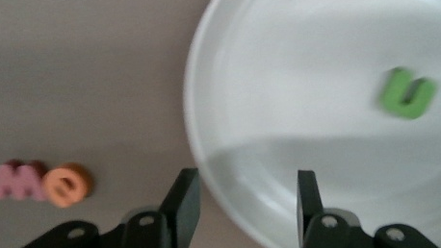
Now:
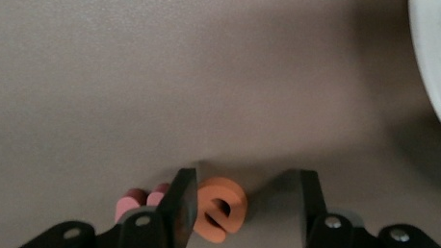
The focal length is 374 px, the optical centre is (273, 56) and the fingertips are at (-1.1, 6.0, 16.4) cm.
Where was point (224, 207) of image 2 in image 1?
[69, 184]
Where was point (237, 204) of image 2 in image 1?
[83, 183]
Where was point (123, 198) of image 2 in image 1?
[3, 165]
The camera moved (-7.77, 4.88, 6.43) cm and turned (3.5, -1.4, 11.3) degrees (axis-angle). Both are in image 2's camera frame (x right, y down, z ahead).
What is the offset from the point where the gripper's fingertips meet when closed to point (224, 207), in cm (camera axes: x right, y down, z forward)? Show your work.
Same point in image 1: (69, 184)
Lens distortion: small
Corrected for the turn = (69, 184) rotated by (-3.5, 1.4, -11.3) degrees = (107, 246)
Parallax in x = 107 - 224 = -117 px
Pixels from centre = 107 - 273 = -166 px
Depth = (focal length * move right - pixels from centre * move ahead) / parallax = (374 * (-7.77) - (-166) * 6.43) / (-117) = (-2905.98 - (-1067.38)) / (-117) = -1838.6 / (-117) = 15.7 cm
Right of the camera = (x - centre x) * depth / focal length = (224 - 273) * 15.7 / 374 = -2.1 cm
Down from the camera = (y - centre y) * depth / focal length = (207 - 56) * 15.7 / 374 = 6.3 cm
From the fingertips = (right, down, depth) - fingertips = (-2.1, 6.3, 15.7) - (-1.1, 6.0, 16.4) = (-1.0, 0.3, -0.7) cm
Is that point where the fingertips would close? yes
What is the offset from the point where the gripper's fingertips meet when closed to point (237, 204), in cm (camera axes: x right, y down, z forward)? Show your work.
Same point in image 1: (83, 183)
Lens distortion: small
Corrected for the turn = (83, 183) rotated by (-3.5, 1.4, -11.3) degrees = (121, 242)
Parallax in x = 121 - 237 = -116 px
Pixels from centre = 121 - 273 = -152 px
Depth = (focal length * move right - pixels from centre * move ahead) / parallax = (374 * (-7.77) - (-152) * 6.43) / (-116) = (-2905.98 - (-977.36)) / (-116) = -1928.62 / (-116) = 16.6 cm
Right of the camera = (x - centre x) * depth / focal length = (237 - 273) * 16.6 / 374 = -1.6 cm
Down from the camera = (y - centre y) * depth / focal length = (204 - 56) * 16.6 / 374 = 6.6 cm
From the fingertips = (right, down, depth) - fingertips = (-1.6, 6.6, 16.6) - (-1.1, 6.0, 16.4) = (-0.5, 0.6, 0.2) cm
Is that point where the fingertips would close? yes
